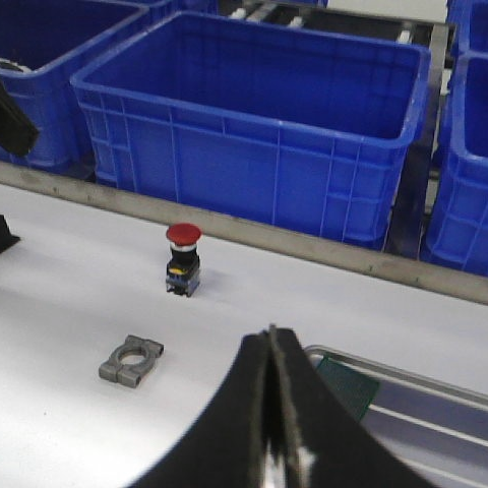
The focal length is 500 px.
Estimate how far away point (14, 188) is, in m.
0.755
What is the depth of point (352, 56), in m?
0.795
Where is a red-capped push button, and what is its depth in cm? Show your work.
Position in the image: (183, 234)
Edge pixels: (166, 234), (201, 234)
Apparent size = 201 - 166 = 35 px
Real size ~ 3.8 cm
Distance = focal length * real size / apparent size = 500 * 3.8 / 35 = 54.3 cm
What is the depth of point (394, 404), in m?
0.461
